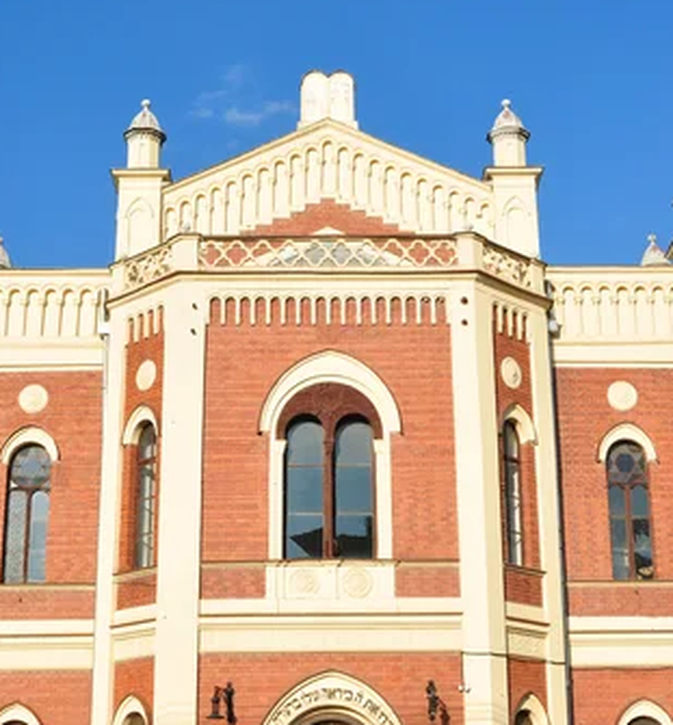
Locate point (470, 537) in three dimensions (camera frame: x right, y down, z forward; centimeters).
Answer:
(210, 274, 2090)

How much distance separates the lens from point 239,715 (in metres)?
20.0

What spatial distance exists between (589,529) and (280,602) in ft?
19.4

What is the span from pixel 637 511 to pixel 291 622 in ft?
22.5

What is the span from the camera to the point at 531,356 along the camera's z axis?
23.2 meters

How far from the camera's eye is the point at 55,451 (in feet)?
77.0

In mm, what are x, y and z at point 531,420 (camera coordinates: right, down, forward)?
(3303, 993, 22824)

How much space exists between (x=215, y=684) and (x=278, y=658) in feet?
3.39

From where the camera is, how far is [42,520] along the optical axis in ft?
76.5

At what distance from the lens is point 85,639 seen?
22.1 meters

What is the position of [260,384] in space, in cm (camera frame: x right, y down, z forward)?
(-123, 35, 2184)

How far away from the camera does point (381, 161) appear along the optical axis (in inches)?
943

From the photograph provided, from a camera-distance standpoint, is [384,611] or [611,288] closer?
[384,611]

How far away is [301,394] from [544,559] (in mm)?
4833

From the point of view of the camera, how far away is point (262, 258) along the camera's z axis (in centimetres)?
2246

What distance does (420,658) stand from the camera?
2034 centimetres

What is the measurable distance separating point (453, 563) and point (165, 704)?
194 inches

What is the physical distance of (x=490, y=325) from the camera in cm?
2244

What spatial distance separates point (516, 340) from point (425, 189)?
316 cm
